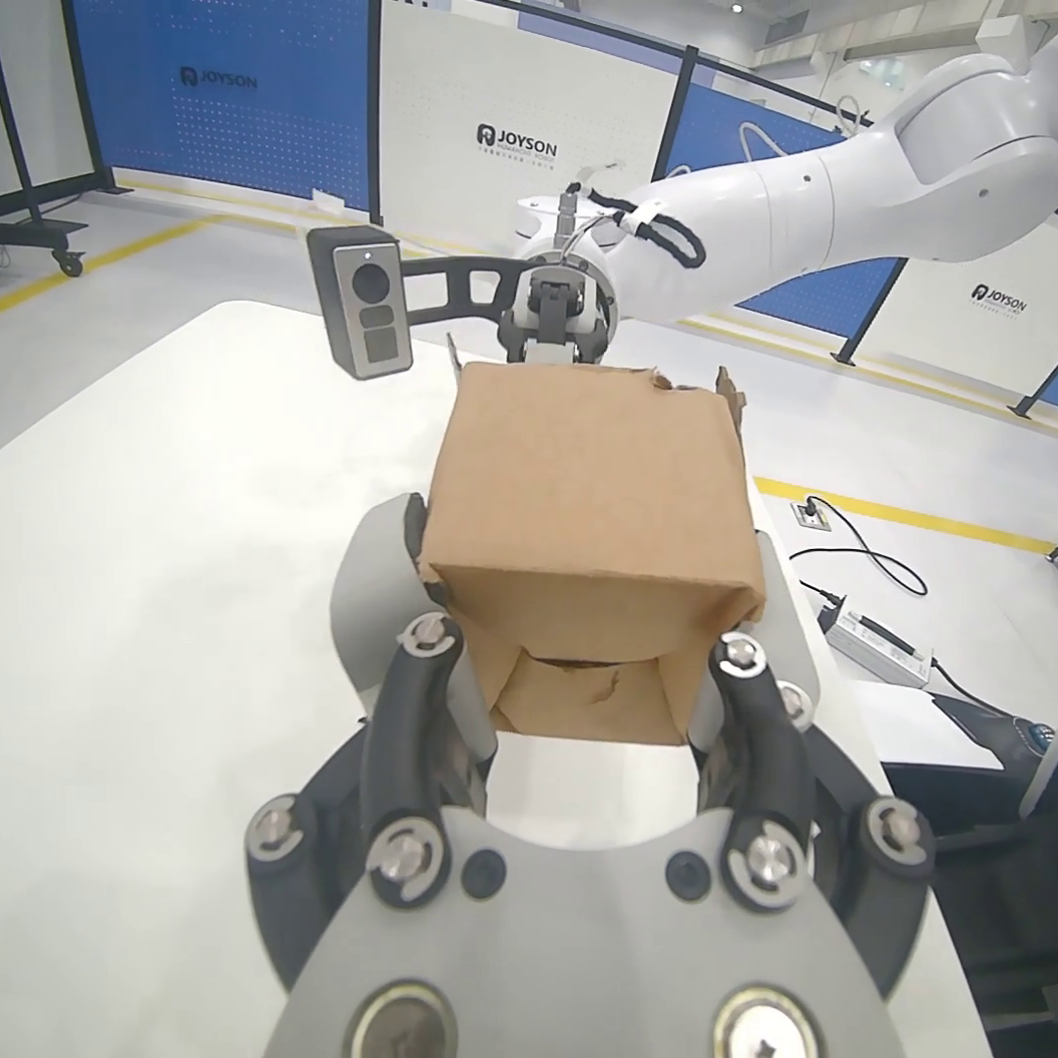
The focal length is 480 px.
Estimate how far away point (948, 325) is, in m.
2.869
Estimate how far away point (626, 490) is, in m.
0.105
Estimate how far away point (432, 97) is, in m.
2.198
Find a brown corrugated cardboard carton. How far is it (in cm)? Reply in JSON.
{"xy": [591, 545], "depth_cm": 9.6}
